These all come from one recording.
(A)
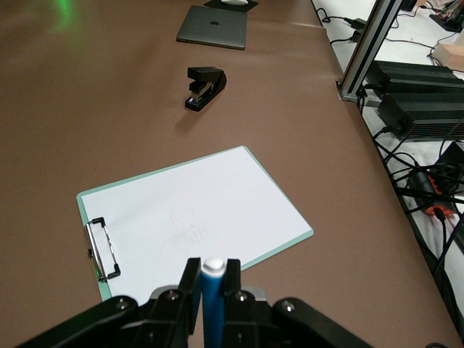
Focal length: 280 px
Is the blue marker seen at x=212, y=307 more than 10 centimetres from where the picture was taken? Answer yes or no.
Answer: yes
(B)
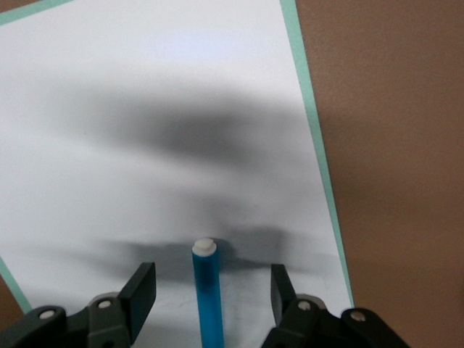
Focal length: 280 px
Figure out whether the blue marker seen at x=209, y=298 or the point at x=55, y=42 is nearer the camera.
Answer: the point at x=55, y=42
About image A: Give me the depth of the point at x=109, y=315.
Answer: approximately 10.4 centimetres
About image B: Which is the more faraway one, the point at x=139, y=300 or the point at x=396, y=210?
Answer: the point at x=396, y=210
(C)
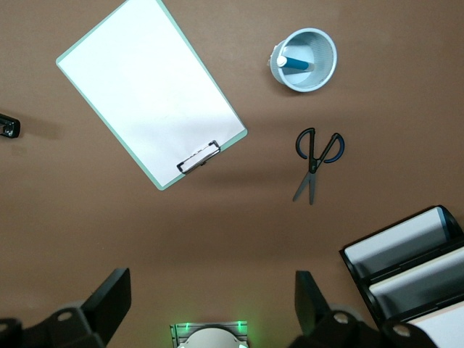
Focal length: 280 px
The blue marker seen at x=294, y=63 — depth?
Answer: approximately 44.0 centimetres
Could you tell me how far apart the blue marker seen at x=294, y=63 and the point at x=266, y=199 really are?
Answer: approximately 28.1 centimetres
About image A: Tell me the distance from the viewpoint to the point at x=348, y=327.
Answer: approximately 35.4 centimetres
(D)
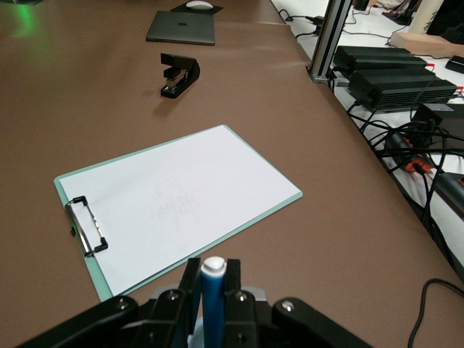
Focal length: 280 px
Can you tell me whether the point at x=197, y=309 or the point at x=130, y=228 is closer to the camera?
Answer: the point at x=197, y=309
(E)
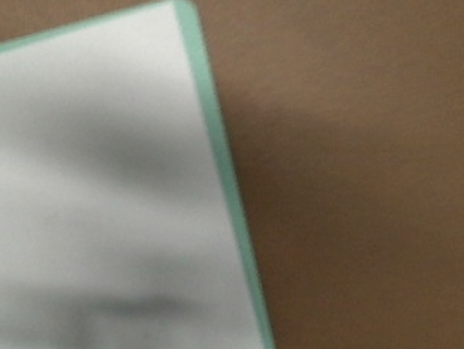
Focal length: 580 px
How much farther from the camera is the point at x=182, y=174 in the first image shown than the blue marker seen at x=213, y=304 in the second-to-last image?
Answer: 33.7 centimetres
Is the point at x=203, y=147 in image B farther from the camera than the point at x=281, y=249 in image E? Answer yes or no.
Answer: no
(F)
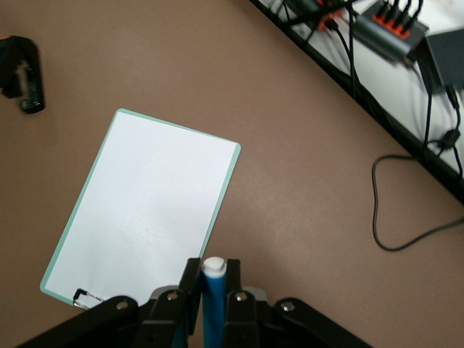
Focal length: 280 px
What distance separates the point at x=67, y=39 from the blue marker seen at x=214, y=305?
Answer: approximately 57.3 centimetres
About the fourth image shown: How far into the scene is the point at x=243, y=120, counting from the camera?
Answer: approximately 58.1 centimetres
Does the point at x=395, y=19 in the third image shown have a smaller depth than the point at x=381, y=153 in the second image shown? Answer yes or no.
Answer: no
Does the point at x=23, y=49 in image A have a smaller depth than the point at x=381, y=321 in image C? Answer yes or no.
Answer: no
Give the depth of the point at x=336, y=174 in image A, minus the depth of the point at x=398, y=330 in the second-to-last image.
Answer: 25.4 centimetres
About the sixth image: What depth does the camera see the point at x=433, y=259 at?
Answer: approximately 36.5 centimetres
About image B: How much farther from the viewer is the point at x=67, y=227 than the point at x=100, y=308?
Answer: approximately 6.7 centimetres
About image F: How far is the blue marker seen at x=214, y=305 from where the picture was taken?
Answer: approximately 15.1 centimetres
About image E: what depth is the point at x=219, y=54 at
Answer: approximately 25.6 centimetres
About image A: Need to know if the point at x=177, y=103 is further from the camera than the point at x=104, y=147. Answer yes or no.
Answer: yes
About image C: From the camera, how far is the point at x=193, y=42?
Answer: approximately 50.1 centimetres
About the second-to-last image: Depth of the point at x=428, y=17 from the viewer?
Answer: approximately 26.5 centimetres
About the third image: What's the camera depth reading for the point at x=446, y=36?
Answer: approximately 50.0 centimetres
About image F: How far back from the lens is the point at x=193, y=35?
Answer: approximately 48.5 centimetres
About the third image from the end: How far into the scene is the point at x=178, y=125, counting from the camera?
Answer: approximately 54.3 centimetres
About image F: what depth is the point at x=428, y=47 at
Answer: approximately 40.6 centimetres
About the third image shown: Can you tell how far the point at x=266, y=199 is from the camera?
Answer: approximately 60.1 centimetres
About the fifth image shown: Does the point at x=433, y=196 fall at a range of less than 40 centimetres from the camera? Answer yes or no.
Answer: yes
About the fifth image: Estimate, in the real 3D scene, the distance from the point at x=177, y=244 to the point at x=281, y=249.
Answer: approximately 4.9 centimetres
